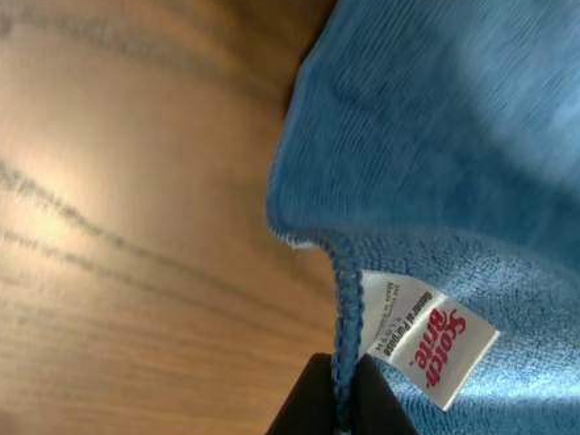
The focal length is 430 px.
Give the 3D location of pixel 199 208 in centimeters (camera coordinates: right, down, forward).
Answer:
(-3.1, -0.3, 15.3)

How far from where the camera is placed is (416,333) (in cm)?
10.9

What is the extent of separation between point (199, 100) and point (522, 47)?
0.111 metres

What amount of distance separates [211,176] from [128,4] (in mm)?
55

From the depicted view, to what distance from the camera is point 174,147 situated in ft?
0.458

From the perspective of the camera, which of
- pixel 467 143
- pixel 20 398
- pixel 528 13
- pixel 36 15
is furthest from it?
pixel 20 398

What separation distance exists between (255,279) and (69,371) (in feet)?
0.271

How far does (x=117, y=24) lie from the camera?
0.389 ft

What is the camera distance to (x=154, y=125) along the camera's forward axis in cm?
13.5

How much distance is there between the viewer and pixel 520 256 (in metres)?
0.165

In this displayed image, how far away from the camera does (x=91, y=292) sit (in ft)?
0.528

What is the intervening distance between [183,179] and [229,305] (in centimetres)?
6.0

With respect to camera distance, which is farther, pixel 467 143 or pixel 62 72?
pixel 467 143

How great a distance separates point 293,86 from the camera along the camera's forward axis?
0.137m

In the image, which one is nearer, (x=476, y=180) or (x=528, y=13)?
(x=528, y=13)

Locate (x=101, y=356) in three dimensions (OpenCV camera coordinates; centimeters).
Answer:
(-7.5, 5.6, 17.8)

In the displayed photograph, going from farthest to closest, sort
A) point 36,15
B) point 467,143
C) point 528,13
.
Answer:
point 467,143
point 528,13
point 36,15

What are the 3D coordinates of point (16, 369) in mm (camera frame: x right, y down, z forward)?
(-103, 58, 172)

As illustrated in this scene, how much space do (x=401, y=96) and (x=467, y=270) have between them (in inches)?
2.60

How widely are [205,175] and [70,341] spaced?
0.281 ft

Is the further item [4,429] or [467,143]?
[4,429]

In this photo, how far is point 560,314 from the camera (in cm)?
17.1

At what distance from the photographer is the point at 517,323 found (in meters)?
0.160
